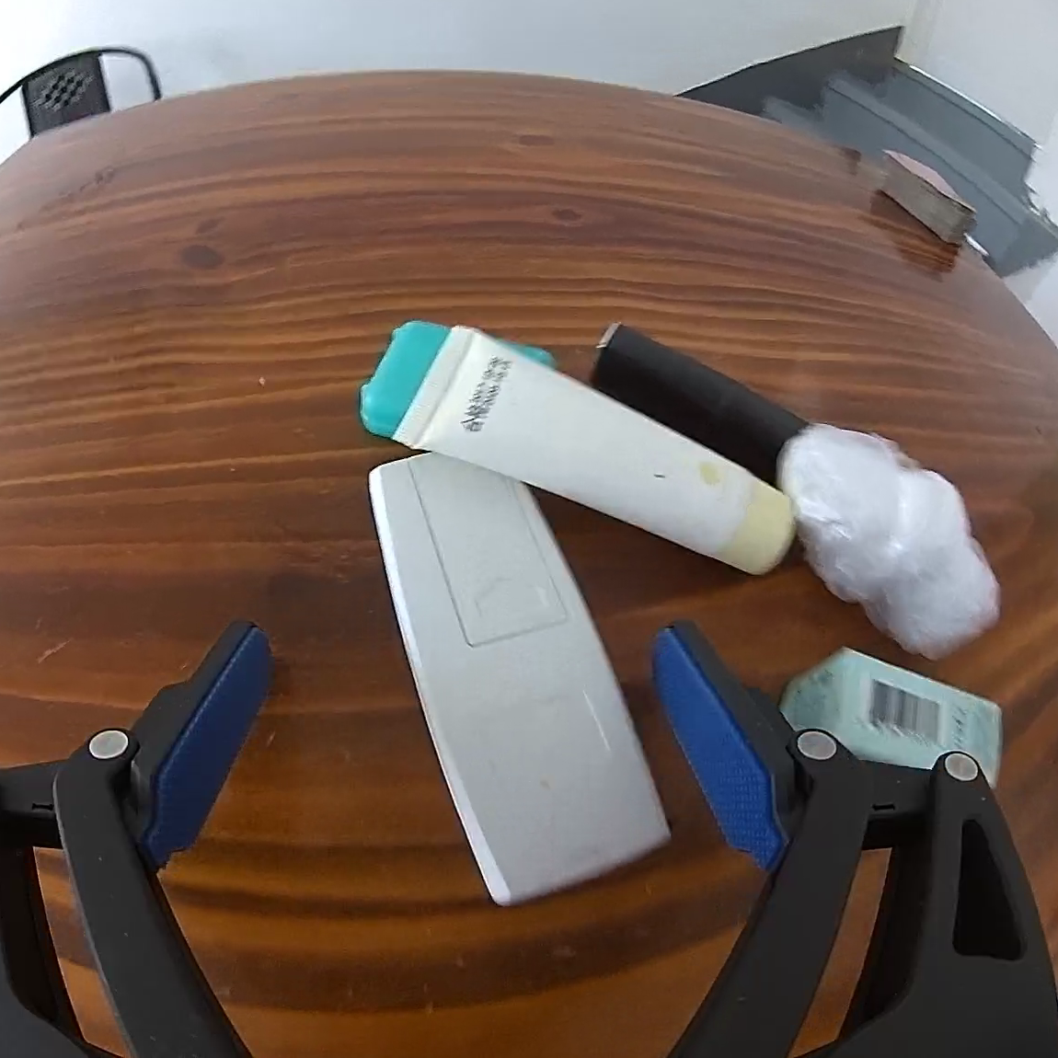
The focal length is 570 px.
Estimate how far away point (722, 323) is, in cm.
21.0
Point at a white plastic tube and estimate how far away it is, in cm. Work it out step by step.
Pixel: (494, 408)
Endpoints: (585, 504), (622, 405)
Apparent size = √((622 - 585)² + (504 - 405)²) = 106 px
Physical size ≈ 2.6 cm
Depth = focal length × physical size / apparent size = 570 × 2.6 / 106 = 14.0 cm
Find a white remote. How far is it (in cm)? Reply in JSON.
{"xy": [535, 740], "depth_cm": 10.3}
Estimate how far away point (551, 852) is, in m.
0.09
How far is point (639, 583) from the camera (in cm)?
13.9
